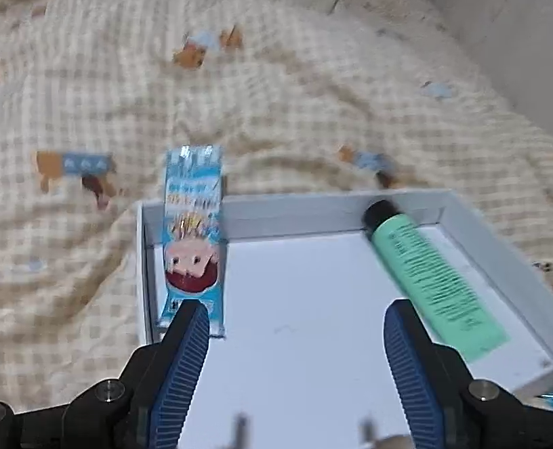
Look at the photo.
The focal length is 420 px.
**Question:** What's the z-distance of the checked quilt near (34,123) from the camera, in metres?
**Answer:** Seen from the camera, the checked quilt near (34,123) lies at a depth of 0.299 m.

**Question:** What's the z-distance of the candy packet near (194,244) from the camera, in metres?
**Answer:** Seen from the camera, the candy packet near (194,244) lies at a depth of 0.258 m.

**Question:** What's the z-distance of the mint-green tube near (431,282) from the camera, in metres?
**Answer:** Seen from the camera, the mint-green tube near (431,282) lies at a depth of 0.274 m.

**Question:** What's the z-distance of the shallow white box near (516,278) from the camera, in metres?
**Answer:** Seen from the camera, the shallow white box near (516,278) lies at a depth of 0.276 m.

